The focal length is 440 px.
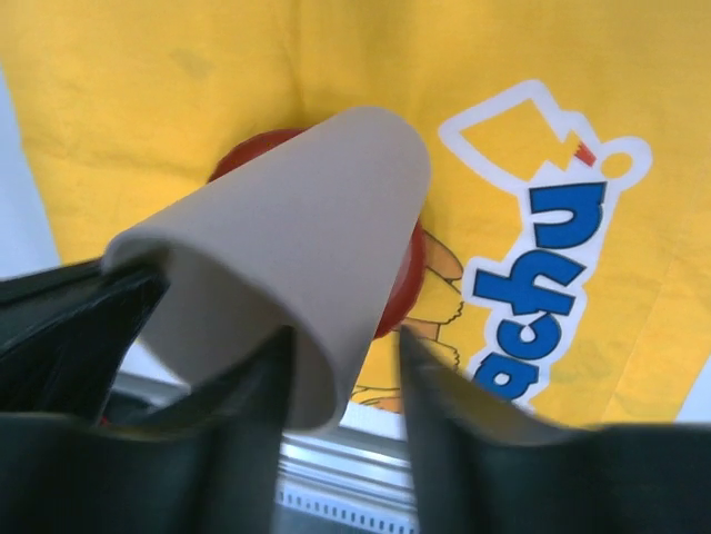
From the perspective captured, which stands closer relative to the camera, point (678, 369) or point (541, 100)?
point (541, 100)

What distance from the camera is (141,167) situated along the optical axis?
0.35m

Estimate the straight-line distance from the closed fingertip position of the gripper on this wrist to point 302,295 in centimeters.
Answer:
4.1

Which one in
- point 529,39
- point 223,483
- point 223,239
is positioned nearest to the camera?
point 223,483

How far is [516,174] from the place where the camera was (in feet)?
0.89

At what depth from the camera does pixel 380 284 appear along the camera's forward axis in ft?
0.47

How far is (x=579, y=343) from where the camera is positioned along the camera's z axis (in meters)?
0.31

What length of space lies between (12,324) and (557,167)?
0.27 meters

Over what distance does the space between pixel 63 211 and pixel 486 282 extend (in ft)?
1.23

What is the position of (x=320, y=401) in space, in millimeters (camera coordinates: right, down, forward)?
(-11, 43, 143)

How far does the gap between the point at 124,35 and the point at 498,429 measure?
352 mm

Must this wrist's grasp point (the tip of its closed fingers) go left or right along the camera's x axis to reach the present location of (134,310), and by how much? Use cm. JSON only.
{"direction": "left", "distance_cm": 6.9}

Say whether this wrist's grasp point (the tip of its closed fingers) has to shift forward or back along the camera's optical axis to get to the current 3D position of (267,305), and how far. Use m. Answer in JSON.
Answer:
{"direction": "forward", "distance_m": 0.041}

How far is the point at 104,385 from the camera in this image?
14.2 centimetres

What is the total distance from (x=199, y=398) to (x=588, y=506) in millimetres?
68

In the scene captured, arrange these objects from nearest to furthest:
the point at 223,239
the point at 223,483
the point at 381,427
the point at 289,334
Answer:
the point at 223,483 < the point at 223,239 < the point at 289,334 < the point at 381,427

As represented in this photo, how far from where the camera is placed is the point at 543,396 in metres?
0.34

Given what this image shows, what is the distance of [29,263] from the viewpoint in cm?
44.2

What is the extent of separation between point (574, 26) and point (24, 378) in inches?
11.07

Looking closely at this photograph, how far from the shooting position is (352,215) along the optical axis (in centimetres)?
14.5

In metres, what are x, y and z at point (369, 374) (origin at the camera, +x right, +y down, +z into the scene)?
(0.012, 0.090, 0.380)

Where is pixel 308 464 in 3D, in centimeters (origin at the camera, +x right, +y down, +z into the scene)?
(-5.1, 21.0, 47.0)

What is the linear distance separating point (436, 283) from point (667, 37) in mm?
191

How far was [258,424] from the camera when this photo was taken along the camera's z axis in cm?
8.7

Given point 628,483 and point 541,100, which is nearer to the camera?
point 628,483

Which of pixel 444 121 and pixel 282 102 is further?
pixel 282 102

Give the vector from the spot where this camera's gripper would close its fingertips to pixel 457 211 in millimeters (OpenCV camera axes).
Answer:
(72, -60, 143)
